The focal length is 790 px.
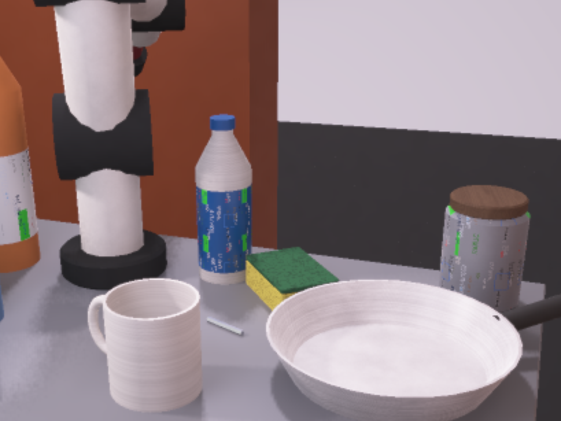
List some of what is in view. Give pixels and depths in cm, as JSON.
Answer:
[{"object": "pan", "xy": [412, 344], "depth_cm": 82.8}, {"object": "jar", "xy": [484, 244], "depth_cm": 87.1}]

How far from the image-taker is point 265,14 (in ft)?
6.12

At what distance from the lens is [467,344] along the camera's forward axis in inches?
32.39

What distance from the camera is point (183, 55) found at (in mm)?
1843

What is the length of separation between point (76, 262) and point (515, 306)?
519mm

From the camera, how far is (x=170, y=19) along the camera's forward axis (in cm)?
119.6

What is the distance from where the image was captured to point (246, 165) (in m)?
0.95

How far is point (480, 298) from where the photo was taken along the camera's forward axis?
89.2 cm

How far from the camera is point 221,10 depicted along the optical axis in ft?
5.84

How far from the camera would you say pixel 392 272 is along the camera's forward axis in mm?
1017

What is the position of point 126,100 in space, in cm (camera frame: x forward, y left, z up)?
(90.4, 17.7, 12.7)

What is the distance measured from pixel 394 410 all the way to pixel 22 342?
40.6cm

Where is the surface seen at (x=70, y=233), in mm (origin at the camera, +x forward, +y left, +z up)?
(1141, 310, -34)
